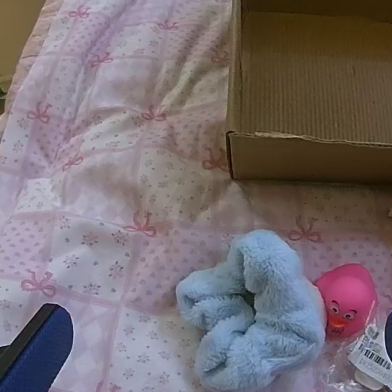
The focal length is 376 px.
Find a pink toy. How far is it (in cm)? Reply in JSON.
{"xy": [346, 298], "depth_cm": 21.0}
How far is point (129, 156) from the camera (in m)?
0.284
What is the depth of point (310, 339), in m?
0.188
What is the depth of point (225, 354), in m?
0.187
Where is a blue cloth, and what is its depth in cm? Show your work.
Pixel: (257, 312)
Edges: (199, 342), (308, 280)
Size in pixels = √((308 - 199)² + (342 - 280)²) = 125 px
True size ≈ 6.9 cm
Depth = focal length × true size / size in pixels = 376 × 6.9 / 125 = 20.8 cm
